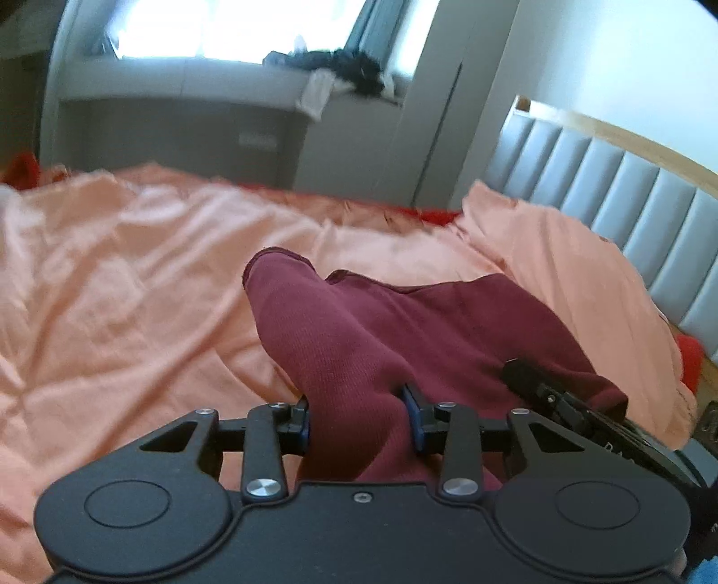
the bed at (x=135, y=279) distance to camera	34.3 centimeters
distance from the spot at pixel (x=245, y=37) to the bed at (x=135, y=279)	221.9 centimeters
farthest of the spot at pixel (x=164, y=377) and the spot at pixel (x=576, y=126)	The spot at pixel (x=576, y=126)
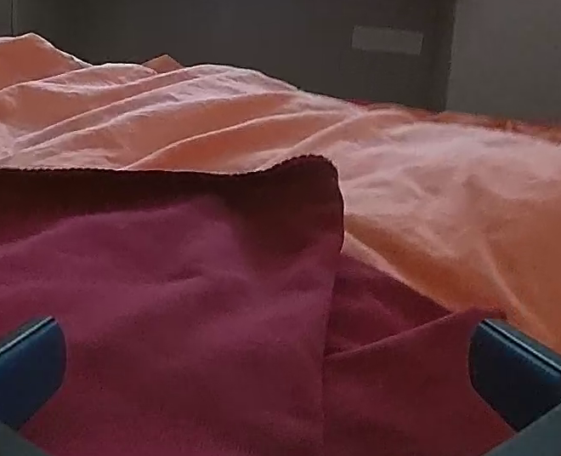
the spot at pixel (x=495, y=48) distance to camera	163.3 centimeters
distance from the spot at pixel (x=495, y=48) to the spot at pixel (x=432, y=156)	131.9 centimeters
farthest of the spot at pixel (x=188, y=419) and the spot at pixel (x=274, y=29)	The spot at pixel (x=274, y=29)
